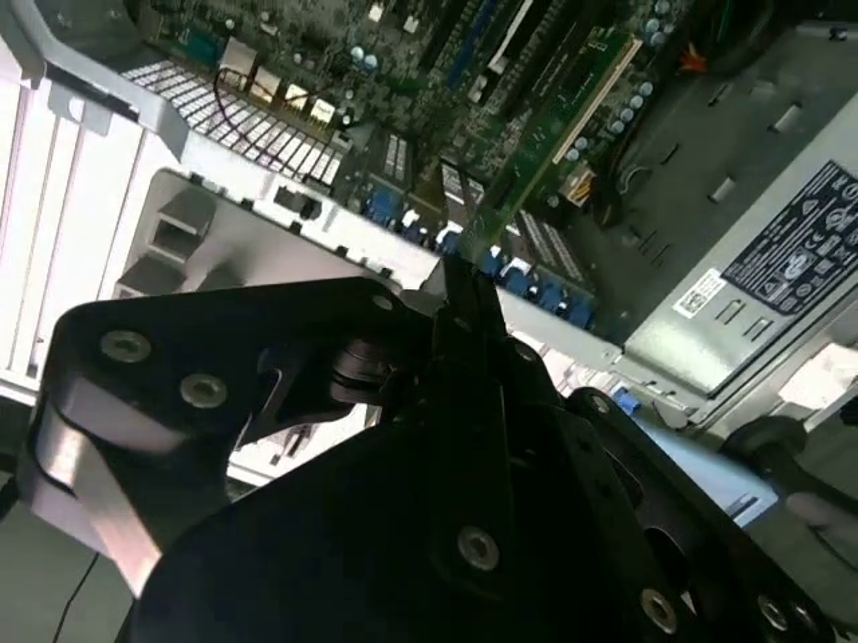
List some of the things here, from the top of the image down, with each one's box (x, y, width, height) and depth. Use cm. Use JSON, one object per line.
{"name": "green computer motherboard", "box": [130, 0, 566, 259], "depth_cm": 34.6}
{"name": "open metal computer case", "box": [0, 0, 858, 435], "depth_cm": 24.8}

